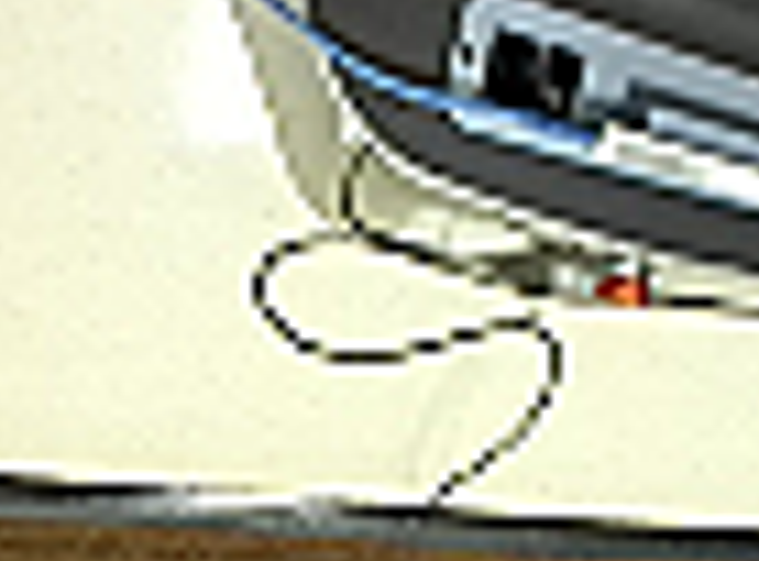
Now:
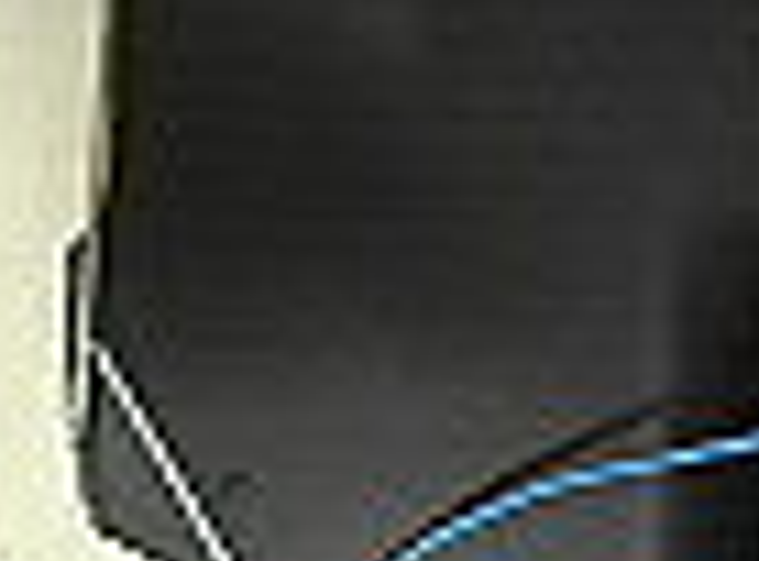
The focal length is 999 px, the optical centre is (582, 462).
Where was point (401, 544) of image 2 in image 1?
out of view
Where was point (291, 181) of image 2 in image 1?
out of view
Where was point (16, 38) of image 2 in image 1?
out of view
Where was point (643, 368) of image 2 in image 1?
out of view
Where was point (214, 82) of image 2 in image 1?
out of view
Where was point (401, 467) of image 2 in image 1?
out of view
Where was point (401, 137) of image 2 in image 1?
out of view
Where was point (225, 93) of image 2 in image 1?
out of view
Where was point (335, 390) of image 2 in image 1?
out of view
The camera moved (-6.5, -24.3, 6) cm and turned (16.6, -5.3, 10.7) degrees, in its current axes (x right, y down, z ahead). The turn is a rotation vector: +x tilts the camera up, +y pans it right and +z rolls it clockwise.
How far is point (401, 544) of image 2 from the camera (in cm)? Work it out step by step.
Same point in image 1: out of view, so can't triangulate
Depth by eye ≈ 33.3 cm
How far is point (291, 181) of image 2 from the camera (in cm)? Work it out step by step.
Same point in image 1: out of view, so can't triangulate
Depth by eye ≈ 32.6 cm
